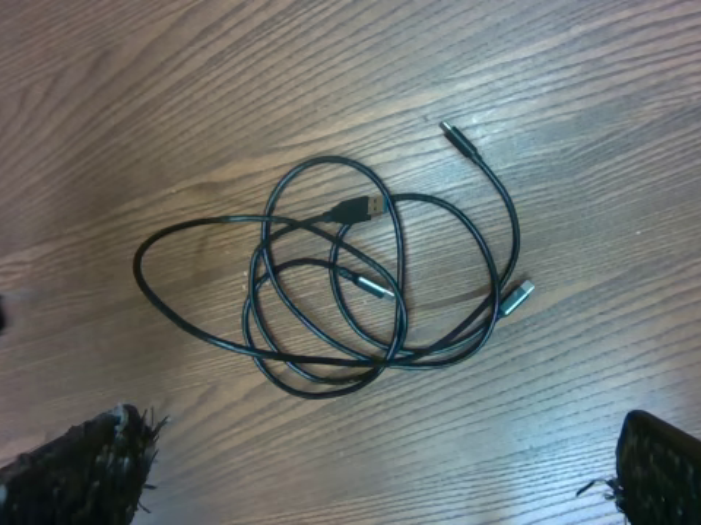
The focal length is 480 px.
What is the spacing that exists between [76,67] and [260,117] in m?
0.165

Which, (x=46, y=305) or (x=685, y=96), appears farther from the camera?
(x=46, y=305)

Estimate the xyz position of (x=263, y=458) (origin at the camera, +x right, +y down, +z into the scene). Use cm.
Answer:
(-7.1, 16.3, 40.0)

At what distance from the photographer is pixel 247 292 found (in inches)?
15.10

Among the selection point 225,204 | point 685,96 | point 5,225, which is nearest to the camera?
point 685,96

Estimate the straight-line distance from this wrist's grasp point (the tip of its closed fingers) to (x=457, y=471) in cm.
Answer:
30.0

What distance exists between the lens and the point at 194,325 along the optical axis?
0.400 meters

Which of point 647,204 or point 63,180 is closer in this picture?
point 647,204

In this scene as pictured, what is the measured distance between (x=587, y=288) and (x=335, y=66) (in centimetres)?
23.8

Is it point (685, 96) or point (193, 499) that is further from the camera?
point (193, 499)

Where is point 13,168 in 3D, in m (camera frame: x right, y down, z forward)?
(-0.287, -0.081, 0.427)

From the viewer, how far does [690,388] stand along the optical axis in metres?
0.304

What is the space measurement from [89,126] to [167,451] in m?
0.282

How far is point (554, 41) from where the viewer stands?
0.983ft

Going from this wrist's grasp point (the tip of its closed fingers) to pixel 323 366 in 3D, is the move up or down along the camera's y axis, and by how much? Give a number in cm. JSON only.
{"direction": "down", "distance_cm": 4.7}

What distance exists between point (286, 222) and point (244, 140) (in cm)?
7.0

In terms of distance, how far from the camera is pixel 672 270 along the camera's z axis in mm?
298

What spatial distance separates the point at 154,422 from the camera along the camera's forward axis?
42.4 centimetres

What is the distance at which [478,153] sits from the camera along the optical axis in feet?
1.000

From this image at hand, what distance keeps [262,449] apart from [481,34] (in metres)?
0.360

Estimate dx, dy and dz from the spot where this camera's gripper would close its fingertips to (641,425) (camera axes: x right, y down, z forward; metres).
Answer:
(0.046, -0.004, -0.011)

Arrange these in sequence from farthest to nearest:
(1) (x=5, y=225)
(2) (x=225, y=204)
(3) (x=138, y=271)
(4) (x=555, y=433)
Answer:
1. (1) (x=5, y=225)
2. (3) (x=138, y=271)
3. (2) (x=225, y=204)
4. (4) (x=555, y=433)

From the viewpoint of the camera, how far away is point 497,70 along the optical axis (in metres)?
0.312

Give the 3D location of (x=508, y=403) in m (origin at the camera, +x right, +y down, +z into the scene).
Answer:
(0.117, 0.103, 0.339)

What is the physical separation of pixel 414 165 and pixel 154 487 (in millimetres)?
361

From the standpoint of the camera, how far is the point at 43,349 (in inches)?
17.52

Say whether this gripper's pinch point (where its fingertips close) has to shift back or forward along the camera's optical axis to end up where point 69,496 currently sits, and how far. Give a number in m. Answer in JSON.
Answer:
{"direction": "back", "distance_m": 0.021}
